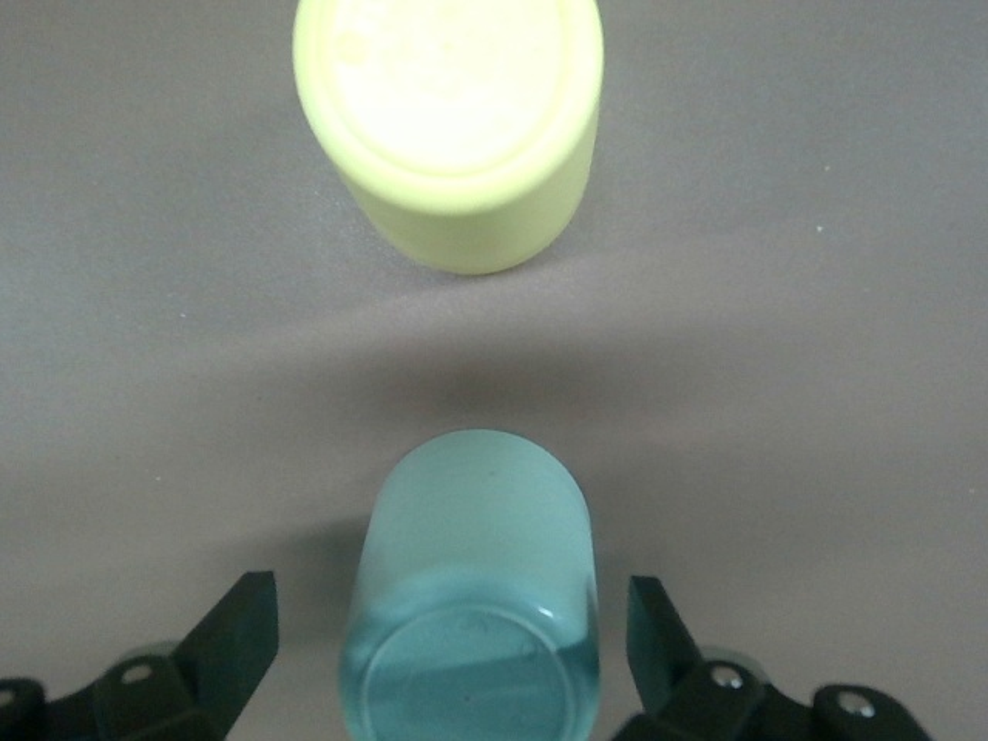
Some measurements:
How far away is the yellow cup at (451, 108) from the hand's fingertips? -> approximately 12.1 cm
